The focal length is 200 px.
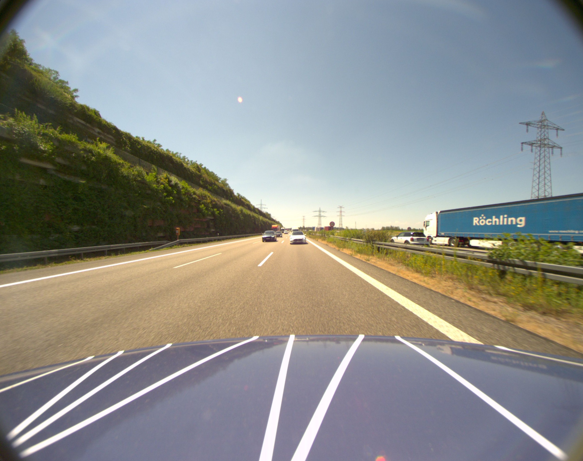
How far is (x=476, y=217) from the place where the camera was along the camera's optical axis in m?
18.9

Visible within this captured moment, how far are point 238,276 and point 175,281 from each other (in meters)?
2.11

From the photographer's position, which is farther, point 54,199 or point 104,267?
point 54,199

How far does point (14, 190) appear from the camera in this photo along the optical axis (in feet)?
38.8

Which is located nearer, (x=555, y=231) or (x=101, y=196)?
(x=555, y=231)

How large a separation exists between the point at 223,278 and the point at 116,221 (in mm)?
17014

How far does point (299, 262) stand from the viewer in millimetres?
10605

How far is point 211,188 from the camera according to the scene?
55.9 m

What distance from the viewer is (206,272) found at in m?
8.60

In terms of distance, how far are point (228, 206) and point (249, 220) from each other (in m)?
20.6

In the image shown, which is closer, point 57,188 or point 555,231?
point 555,231

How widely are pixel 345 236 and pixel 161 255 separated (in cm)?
1573

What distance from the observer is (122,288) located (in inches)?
248

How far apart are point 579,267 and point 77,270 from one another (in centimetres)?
1685

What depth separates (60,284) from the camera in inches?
279

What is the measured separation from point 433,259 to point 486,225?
1698 cm

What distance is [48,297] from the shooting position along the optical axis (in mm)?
5560

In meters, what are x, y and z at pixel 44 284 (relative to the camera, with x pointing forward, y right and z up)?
(7.07, -8.58, -1.79)

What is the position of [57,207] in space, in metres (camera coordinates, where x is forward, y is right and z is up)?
(13.65, -15.71, 1.65)

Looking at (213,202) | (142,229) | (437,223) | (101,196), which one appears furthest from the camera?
(213,202)

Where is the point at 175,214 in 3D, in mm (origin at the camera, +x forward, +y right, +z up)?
(27284, -15578, 2407)

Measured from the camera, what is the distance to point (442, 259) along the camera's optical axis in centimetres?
694

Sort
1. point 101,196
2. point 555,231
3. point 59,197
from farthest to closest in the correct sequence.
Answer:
1. point 101,196
2. point 59,197
3. point 555,231
